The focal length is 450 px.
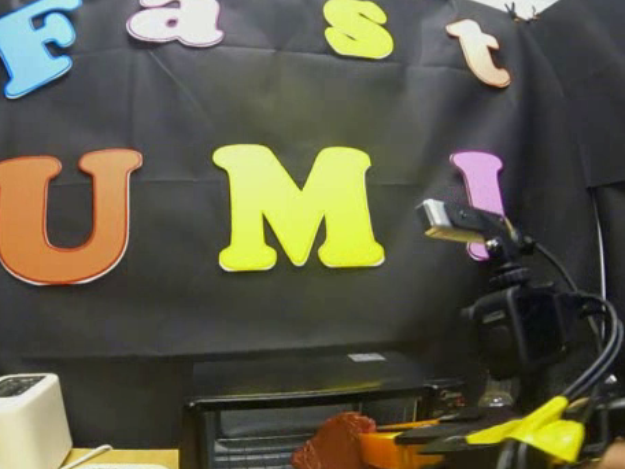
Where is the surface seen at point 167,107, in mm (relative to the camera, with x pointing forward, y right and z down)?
(837, -278, -307)

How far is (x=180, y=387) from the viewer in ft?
2.363

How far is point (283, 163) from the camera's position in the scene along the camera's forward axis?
34.99 inches

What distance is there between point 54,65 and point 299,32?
0.561m

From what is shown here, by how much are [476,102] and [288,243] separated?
0.679 metres

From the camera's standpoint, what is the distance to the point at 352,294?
862 millimetres

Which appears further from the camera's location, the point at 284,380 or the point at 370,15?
the point at 370,15

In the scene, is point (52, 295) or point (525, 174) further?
point (525, 174)

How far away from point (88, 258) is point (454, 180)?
803 mm

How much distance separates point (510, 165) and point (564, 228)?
0.235 metres

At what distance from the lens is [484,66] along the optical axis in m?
1.085

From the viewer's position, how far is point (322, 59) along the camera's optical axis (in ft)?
3.154

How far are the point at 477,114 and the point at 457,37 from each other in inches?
10.94

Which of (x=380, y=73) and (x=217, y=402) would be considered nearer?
(x=217, y=402)

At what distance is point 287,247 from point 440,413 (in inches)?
19.59

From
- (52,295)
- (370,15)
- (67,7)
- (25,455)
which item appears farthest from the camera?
(370,15)

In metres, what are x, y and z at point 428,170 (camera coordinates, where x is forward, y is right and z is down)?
(0.959, 0.264, -0.168)

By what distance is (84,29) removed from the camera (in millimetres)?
812

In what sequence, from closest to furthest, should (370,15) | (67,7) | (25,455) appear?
(25,455) → (67,7) → (370,15)

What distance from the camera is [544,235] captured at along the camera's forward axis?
1.026 m

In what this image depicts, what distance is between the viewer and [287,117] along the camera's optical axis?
0.909 m

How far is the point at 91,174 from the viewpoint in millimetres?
762

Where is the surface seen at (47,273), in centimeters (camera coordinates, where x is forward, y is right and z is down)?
(69.4, -48.1, 6.6)
